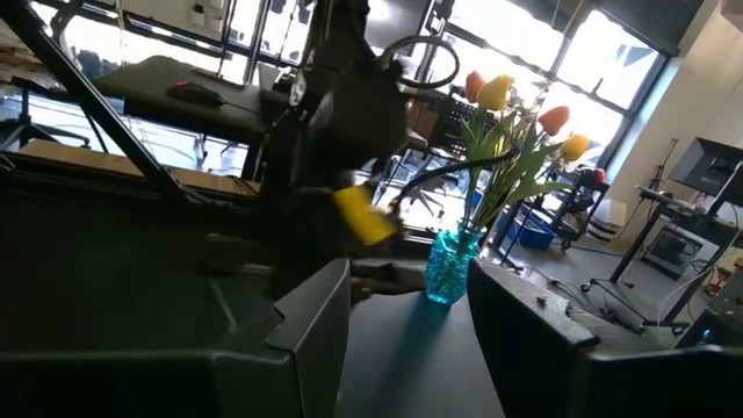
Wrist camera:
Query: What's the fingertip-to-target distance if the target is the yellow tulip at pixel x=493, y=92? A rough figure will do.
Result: roughly 40 centimetres
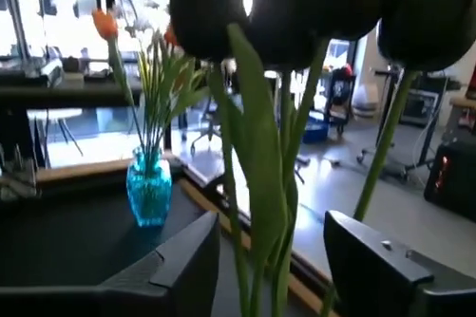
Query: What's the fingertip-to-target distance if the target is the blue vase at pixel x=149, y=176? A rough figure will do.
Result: roughly 41 centimetres
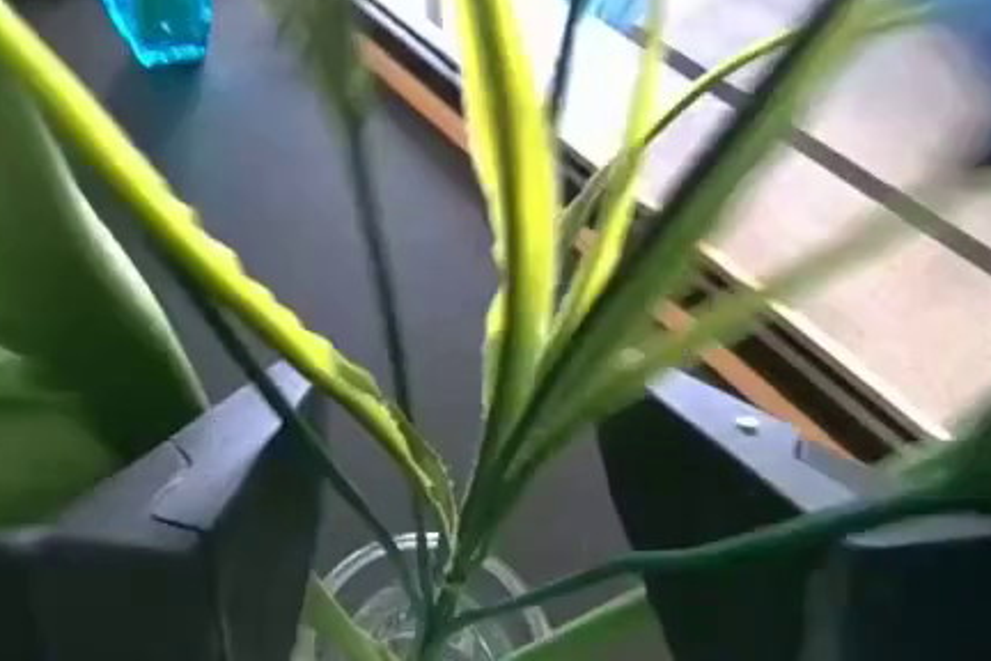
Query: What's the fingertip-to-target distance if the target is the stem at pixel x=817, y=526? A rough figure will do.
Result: roughly 6 centimetres
